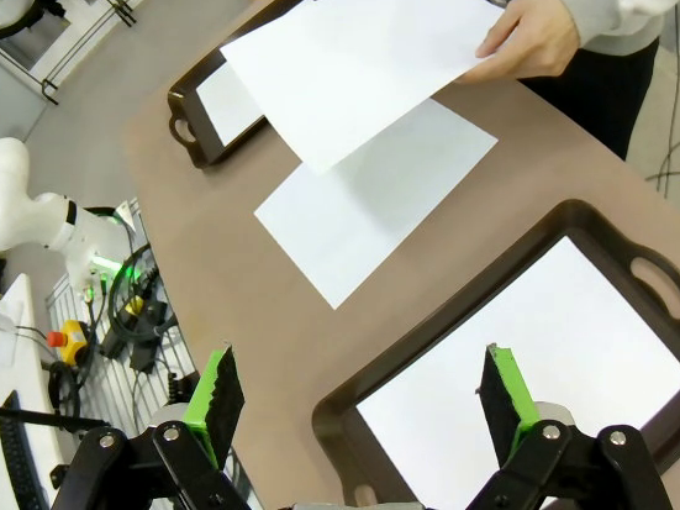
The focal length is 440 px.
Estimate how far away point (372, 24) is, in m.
0.47
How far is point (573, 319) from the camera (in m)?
0.42
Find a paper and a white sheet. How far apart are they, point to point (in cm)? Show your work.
Paper: pixel (333, 72), depth ≈ 43.4 cm
White sheet: pixel (338, 220), depth ≈ 58.5 cm
Gap in the image plane ≈ 14.9 cm
Depth gap = 58.5 − 43.4 = 15.1 cm
Straight-line distance = √(gap in the image plane² + depth gap²) = √(14.9² + 15.1²) = 21.2 cm
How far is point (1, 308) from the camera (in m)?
1.03
